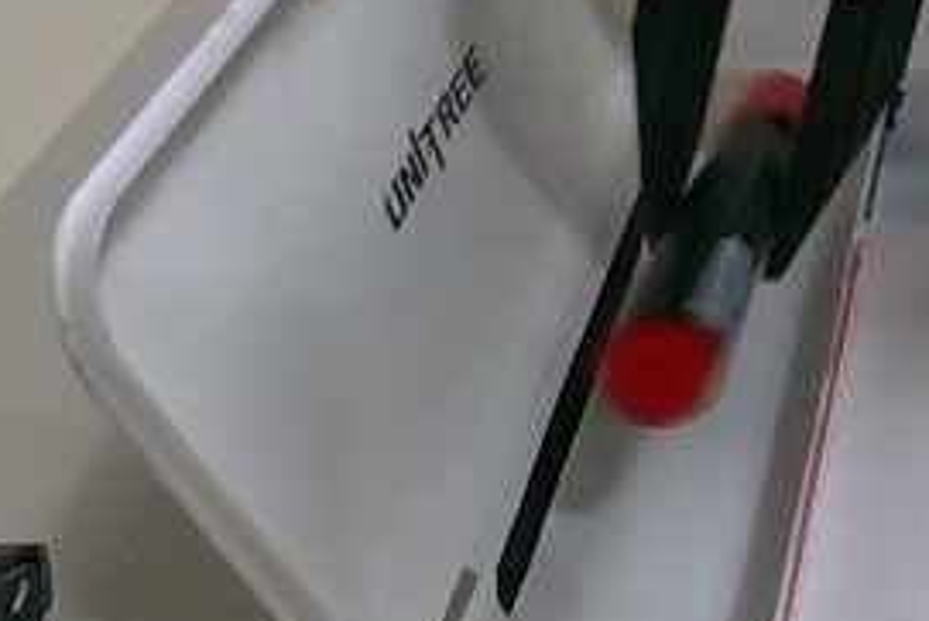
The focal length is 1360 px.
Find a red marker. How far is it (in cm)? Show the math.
Location: (666, 355)
Edge pixels: (669, 233), (759, 266)
Size in pixels = √((759 − 669)² + (266 − 233)²) = 96 px
True size ≈ 1.6 cm
Depth = focal length × true size ÷ size in pixels = 1360 × 1.6 ÷ 96 = 22.7 cm
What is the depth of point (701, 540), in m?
0.23
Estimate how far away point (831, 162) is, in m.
0.23
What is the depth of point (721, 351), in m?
0.23
